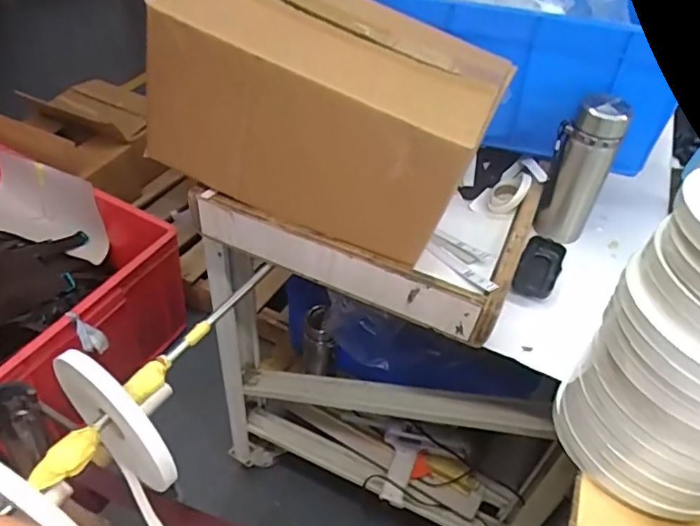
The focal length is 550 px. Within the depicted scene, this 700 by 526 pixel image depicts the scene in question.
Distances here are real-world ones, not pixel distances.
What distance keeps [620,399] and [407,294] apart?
24.3 centimetres

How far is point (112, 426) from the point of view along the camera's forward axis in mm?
547

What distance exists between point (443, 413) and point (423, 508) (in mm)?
317

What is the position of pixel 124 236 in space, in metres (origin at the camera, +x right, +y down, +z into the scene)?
(-0.633, -0.074, 1.537)

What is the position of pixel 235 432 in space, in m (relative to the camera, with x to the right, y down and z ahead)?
(-0.254, 0.377, 1.219)

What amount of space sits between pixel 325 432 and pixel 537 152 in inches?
26.80

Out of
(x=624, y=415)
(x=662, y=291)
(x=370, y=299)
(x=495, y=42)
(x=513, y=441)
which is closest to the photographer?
(x=662, y=291)

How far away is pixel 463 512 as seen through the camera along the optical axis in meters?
1.033

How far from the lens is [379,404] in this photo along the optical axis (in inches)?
34.87

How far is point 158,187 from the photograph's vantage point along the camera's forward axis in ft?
5.921

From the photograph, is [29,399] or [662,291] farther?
[29,399]

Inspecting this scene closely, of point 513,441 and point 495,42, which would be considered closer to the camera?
point 495,42

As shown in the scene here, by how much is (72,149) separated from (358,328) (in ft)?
3.878

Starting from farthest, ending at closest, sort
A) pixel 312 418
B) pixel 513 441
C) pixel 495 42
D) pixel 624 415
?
pixel 312 418 → pixel 513 441 → pixel 495 42 → pixel 624 415

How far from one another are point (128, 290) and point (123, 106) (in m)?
0.869

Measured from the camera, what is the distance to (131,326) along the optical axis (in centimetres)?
125.4

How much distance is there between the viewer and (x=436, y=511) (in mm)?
1046

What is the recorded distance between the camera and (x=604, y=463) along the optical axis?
0.496 meters

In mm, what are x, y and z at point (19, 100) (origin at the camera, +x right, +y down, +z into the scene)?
(-1061, -522, 1761)

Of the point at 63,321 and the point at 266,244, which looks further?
the point at 63,321

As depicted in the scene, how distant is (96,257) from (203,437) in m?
0.547

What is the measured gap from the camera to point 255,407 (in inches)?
46.29

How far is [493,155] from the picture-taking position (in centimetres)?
85.5
